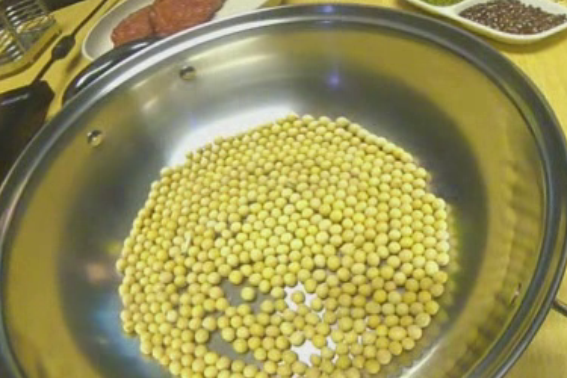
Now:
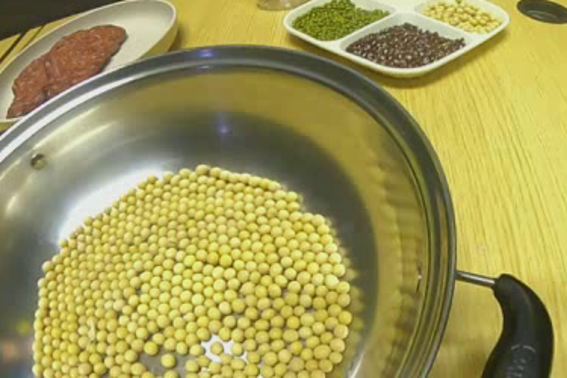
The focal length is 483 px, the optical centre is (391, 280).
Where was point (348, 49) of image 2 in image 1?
[461, 14]
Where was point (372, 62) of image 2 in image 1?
[486, 28]
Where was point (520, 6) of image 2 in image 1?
out of view
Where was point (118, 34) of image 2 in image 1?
out of view
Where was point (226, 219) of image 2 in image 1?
[365, 151]
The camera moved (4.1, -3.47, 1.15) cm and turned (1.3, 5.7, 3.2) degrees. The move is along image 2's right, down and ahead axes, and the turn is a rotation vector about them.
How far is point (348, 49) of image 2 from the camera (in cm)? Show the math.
Match in image 1: (461, 14)
Lens distortion: too large to triangulate
Depth by eye ≈ 33.1 cm
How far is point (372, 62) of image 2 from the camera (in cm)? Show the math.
Match in image 1: (486, 28)
Lens distortion: too large to triangulate
Depth by eye ≈ 31.1 cm
